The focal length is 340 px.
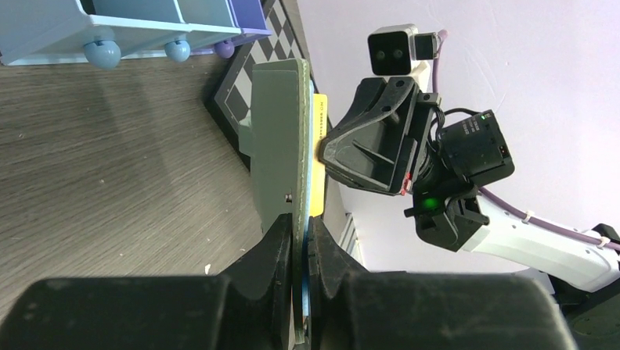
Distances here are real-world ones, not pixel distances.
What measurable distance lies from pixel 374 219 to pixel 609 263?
49.9 cm

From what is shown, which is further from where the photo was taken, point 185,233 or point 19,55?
point 185,233

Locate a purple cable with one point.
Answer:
[551, 226]

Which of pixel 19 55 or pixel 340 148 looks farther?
pixel 340 148

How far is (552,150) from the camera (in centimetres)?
70.3

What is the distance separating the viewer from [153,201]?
269mm

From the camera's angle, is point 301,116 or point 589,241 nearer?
point 301,116

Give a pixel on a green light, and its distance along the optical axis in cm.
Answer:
[427, 203], 37.2 cm

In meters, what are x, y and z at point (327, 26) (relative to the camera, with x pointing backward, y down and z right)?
(-0.726, -0.317, 0.037)

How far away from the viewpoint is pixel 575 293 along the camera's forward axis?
0.43 metres

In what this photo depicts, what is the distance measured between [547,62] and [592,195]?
11.83 inches

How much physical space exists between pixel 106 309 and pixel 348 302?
0.078 feet

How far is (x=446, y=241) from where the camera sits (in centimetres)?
38.0

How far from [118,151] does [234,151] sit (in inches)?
6.15

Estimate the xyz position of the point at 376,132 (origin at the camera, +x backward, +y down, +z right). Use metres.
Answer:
(-0.278, -0.035, 0.055)

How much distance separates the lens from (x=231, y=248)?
1.176ft

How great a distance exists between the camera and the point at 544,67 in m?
0.66

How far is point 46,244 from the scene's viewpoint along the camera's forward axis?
18.9cm

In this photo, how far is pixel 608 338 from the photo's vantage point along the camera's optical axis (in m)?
0.43
